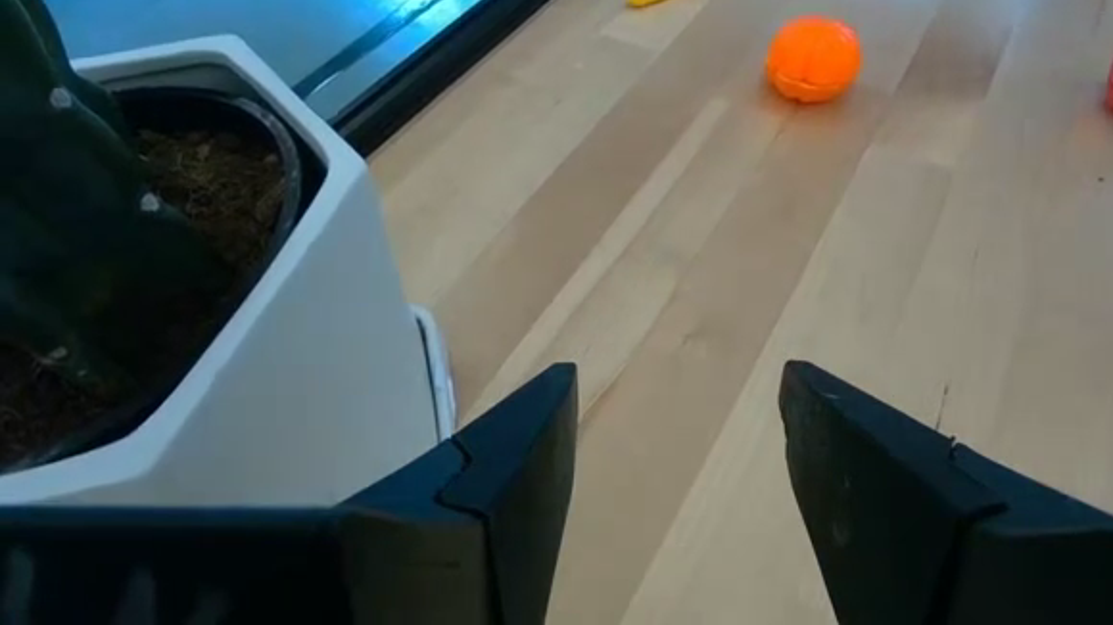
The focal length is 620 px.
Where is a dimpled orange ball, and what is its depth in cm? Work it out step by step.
Pixel: (816, 50)
Edge pixels: (766, 60), (860, 60)
Size in the image = 860 - 766 = 94 px
Real size ≈ 5.2 cm
Distance = focal length · real size / size in the image = 620 · 5.2 / 94 = 34.3 cm
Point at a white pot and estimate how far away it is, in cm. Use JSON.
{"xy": [309, 405], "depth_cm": 14.5}
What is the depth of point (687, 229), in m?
0.309
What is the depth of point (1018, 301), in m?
0.279
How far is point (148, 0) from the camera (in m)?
1.944
